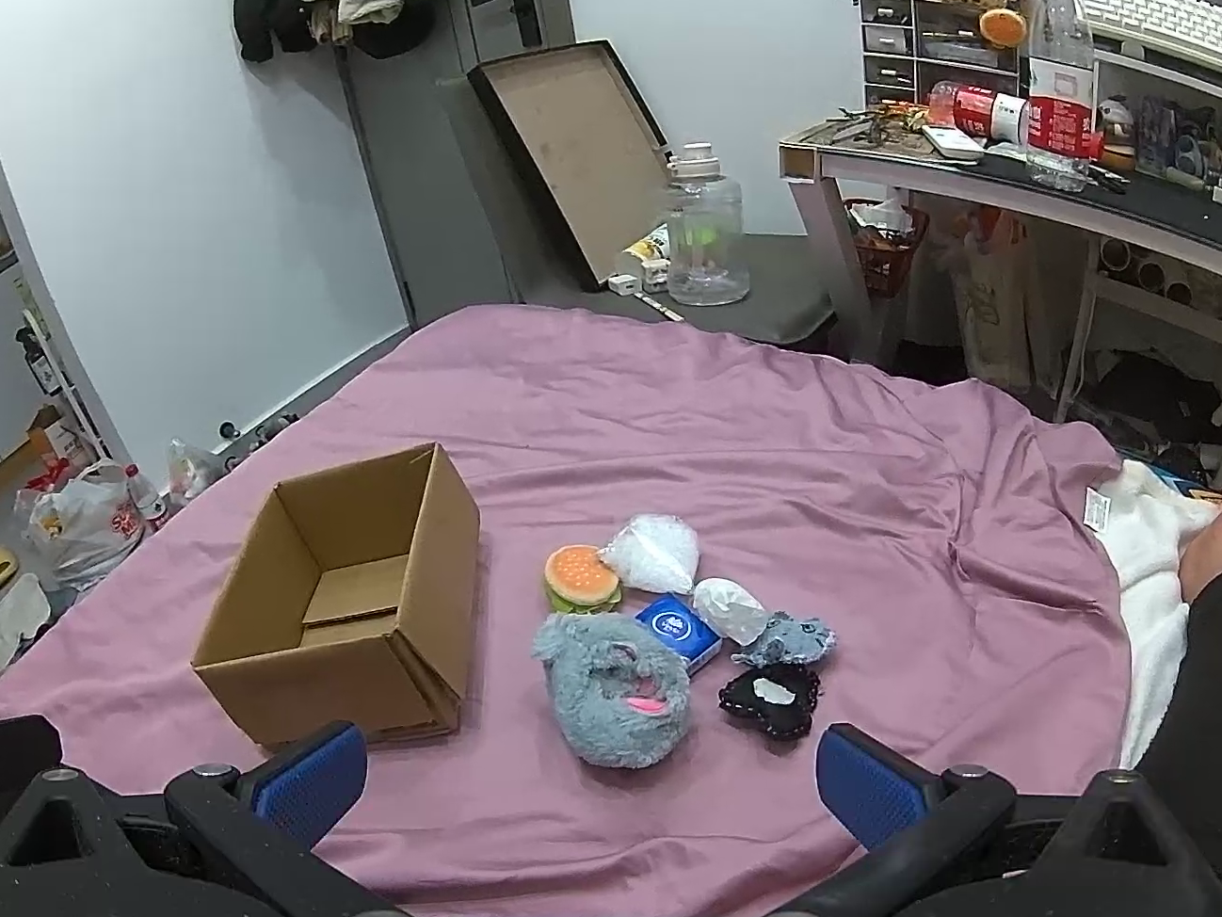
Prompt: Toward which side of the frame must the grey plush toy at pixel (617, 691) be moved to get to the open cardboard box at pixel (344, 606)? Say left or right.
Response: left

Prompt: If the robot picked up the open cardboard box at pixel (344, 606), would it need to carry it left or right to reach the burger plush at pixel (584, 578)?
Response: right

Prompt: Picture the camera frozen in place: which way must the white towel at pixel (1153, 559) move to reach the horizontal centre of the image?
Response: left

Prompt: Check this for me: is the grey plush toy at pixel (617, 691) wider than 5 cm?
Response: yes

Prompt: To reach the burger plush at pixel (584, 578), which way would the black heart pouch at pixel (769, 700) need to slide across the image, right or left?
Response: left

